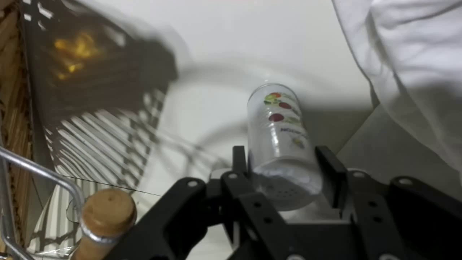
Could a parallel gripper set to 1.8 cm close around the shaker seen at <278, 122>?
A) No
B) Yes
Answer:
A
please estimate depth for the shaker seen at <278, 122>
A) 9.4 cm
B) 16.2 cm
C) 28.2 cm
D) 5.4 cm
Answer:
B
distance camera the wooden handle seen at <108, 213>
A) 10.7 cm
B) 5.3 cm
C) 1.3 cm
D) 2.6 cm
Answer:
A
